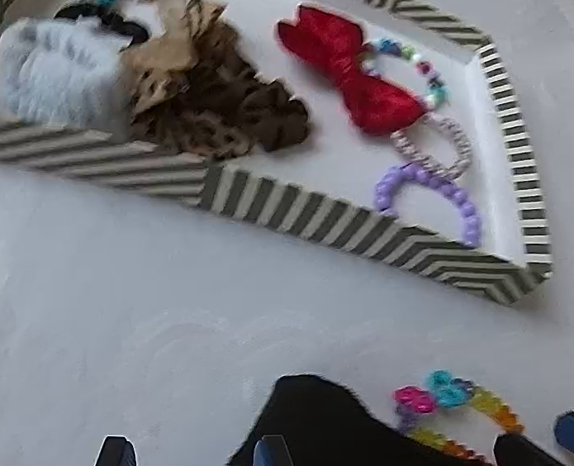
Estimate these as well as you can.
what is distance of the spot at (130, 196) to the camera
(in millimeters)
231 millimeters

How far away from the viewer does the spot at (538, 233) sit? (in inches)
10.3 inches

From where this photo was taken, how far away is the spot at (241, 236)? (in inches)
9.4 inches

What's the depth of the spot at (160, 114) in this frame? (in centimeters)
23.7 centimeters

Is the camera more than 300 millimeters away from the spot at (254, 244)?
no

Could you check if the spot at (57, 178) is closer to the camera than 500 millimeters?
yes

